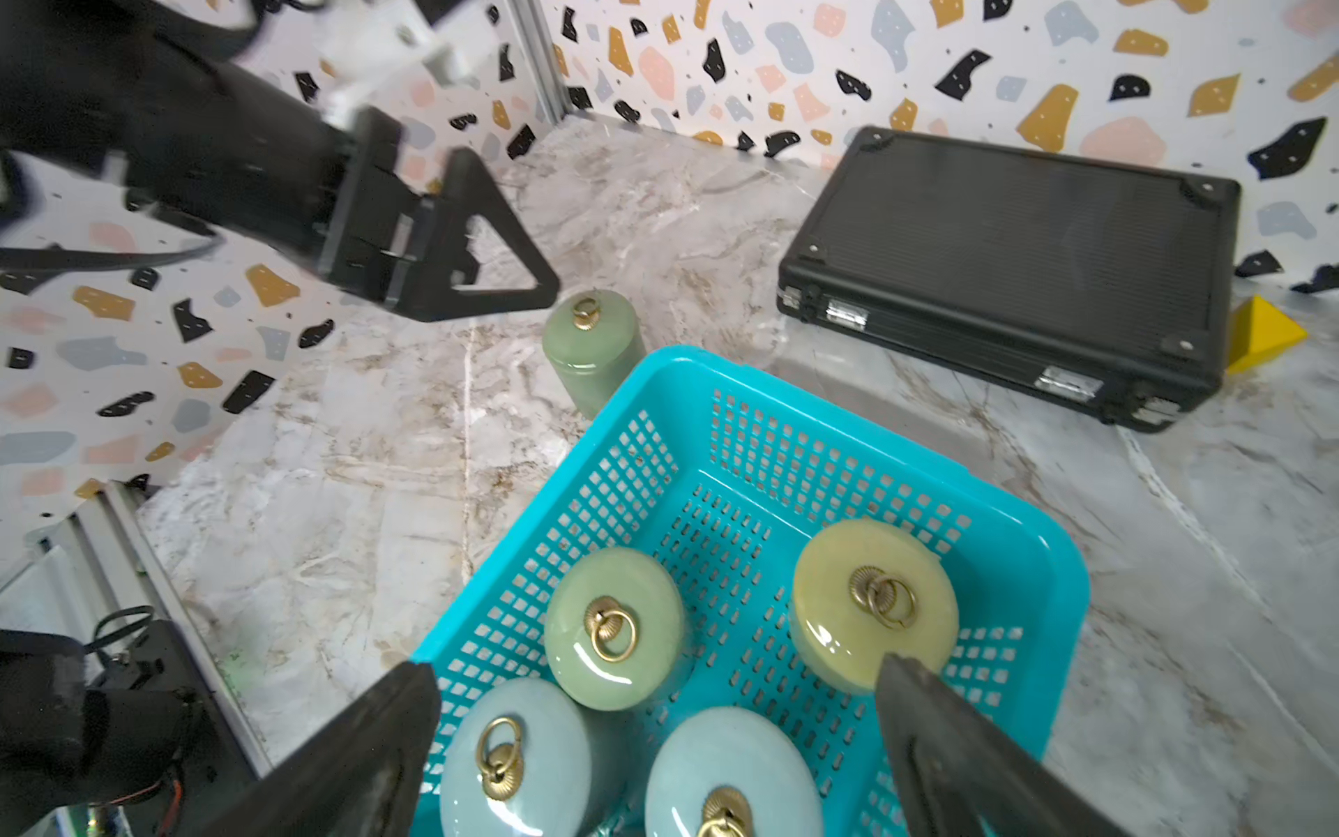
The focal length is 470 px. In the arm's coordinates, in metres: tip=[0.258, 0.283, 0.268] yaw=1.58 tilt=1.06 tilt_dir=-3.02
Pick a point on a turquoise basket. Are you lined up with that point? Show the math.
Turquoise basket: pixel (724, 376)
Spot straight below the gripper: (726, 725)
Offset right in the image ~ 0.013 m
Offset up in the image ~ 0.183 m
Image right, in the arm's axes = (cos(yaw), sin(yaw)) = (cos(1.58), sin(1.58)) = (-0.009, 1.000)
Image up, in the arm's axes = (-sin(yaw), cos(yaw)) = (-1.000, -0.009)
Move = offset right * image right + offset up * image up = 0.013 * (-0.009, 1.000) + 0.183 * (-1.000, -0.009) = (-0.183, 0.011) m
Goal = tip + move = (0.258, 0.283) + (-0.183, 0.011) = (0.075, 0.294) m
Length of the move = sqrt((-0.183)**2 + 0.011**2) = 0.183 m
Lined up (within 0.02 m)? 0.183 >= 0.02, so no
